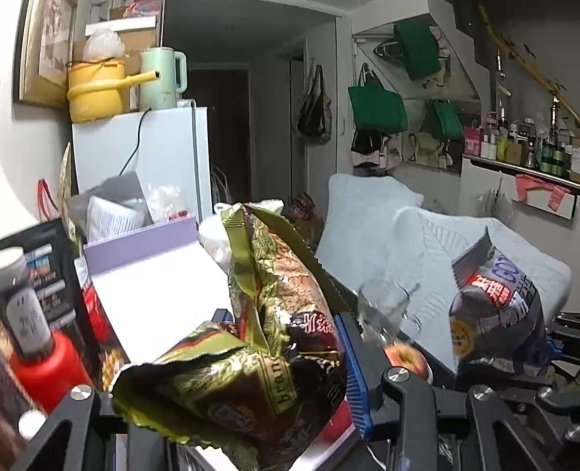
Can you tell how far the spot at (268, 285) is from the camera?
I'd say 3.4in.
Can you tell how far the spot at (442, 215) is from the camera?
I'd say 25.4in.
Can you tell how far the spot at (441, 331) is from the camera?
I'd say 22.0in.
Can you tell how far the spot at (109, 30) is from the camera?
I'd say 27.0in.
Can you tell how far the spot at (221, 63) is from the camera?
I'd say 133.7in.
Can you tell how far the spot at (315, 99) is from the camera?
I'd say 89.0in.
